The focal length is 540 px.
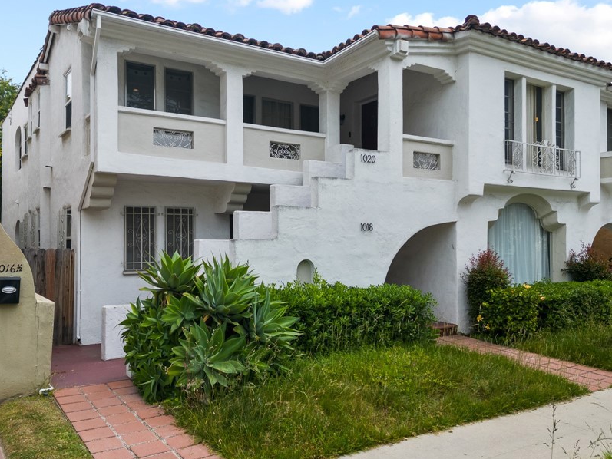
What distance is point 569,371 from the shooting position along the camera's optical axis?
812 centimetres

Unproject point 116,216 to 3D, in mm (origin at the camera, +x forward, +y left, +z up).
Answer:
(10317, 3621, 261)

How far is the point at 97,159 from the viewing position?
29.2ft

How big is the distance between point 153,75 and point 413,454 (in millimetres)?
8783

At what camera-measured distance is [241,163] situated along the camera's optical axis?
406 inches

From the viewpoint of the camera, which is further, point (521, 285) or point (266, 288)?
point (521, 285)

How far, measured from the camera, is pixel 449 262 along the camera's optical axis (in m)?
11.1

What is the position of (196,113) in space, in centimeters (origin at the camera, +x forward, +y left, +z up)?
(1126, 229, 243)

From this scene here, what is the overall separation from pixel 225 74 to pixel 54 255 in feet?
15.5

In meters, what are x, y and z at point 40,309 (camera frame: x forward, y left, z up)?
(6.72, 3.28, -0.99)

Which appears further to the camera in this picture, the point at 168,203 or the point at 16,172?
the point at 16,172

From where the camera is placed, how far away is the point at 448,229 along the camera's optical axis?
1112 centimetres

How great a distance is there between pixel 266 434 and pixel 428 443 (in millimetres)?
1604

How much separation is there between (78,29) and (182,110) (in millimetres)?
2403

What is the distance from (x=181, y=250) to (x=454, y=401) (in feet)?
21.8

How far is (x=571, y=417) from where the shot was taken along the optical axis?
20.1 feet

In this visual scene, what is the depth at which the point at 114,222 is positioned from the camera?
10.3 meters

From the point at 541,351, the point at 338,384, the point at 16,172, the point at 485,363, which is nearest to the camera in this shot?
the point at 338,384

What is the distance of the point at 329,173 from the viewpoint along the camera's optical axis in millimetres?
10126

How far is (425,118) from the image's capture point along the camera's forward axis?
38.3 ft

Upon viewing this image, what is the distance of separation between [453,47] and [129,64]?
6462 millimetres

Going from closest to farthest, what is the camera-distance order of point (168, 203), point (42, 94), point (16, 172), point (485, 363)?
point (485, 363) → point (168, 203) → point (42, 94) → point (16, 172)

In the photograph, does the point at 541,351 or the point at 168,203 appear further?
the point at 168,203
